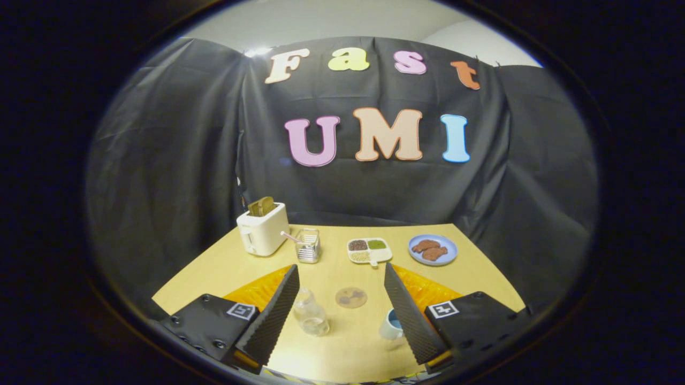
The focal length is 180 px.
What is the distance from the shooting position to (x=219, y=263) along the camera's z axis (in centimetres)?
45.6

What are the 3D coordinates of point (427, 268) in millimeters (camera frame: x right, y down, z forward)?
(254, 252, 479)

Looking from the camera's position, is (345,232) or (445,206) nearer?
(345,232)

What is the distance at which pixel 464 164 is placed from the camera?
2.618 ft

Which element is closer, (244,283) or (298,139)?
(244,283)

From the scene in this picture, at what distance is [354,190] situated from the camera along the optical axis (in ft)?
2.881

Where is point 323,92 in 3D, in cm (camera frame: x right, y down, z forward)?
(-12.2, -62.3, 72.7)

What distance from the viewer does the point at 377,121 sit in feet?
2.513

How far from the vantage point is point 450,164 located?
0.807 m

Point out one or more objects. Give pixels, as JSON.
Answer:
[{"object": "light wooden tabletop", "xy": [342, 342]}]

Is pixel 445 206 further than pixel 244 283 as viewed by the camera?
Yes

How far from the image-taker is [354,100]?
737mm

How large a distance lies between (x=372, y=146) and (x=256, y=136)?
62.1 centimetres

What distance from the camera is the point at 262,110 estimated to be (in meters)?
0.761

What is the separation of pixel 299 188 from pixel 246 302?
848 mm

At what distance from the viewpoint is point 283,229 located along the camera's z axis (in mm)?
617

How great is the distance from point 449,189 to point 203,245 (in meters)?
1.384

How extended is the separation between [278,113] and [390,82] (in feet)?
2.036
